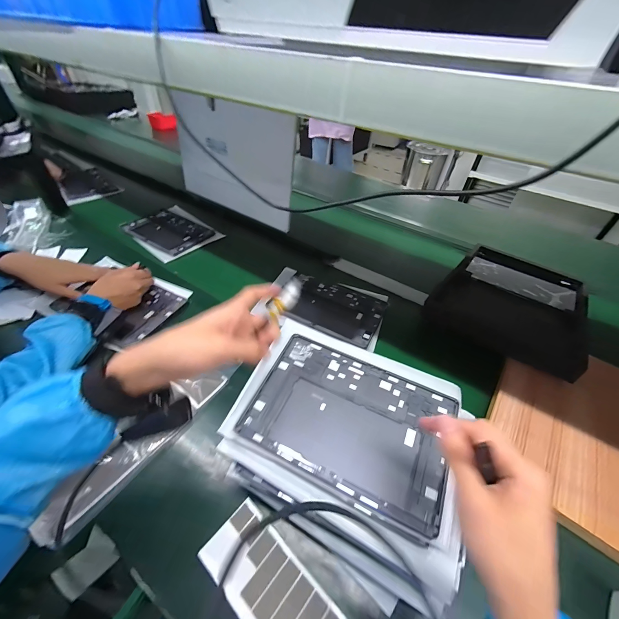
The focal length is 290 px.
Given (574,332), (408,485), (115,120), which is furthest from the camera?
(115,120)

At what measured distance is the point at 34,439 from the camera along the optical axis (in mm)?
243

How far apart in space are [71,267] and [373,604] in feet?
2.706

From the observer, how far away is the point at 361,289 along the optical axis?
75.7 cm

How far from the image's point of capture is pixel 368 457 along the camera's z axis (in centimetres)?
35.3

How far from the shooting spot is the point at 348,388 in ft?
1.339

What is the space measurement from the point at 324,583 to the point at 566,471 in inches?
14.95

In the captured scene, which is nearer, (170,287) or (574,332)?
(574,332)

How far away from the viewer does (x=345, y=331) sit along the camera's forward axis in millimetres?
640

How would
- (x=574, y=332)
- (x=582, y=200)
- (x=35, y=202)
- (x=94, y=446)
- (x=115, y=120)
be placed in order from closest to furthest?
(x=94, y=446) → (x=574, y=332) → (x=35, y=202) → (x=115, y=120) → (x=582, y=200)

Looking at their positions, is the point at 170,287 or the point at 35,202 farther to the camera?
the point at 35,202

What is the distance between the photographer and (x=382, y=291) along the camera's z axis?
2.450ft

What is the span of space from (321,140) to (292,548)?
9.132 feet

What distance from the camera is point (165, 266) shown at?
76.6cm

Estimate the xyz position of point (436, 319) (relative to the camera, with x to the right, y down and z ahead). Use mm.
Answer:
(285, 23, 646)

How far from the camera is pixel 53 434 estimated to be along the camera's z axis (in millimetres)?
248

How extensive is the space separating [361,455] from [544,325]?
0.476 metres

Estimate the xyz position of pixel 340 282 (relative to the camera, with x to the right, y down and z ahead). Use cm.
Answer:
(8.3, -7.3, 77.7)

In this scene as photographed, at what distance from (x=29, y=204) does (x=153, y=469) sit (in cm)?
94.2

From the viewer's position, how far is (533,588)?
0.589ft

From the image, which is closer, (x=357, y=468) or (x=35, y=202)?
(x=357, y=468)

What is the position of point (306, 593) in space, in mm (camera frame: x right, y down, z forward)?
(-3, 340, 343)

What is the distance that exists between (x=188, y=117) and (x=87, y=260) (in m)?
0.463
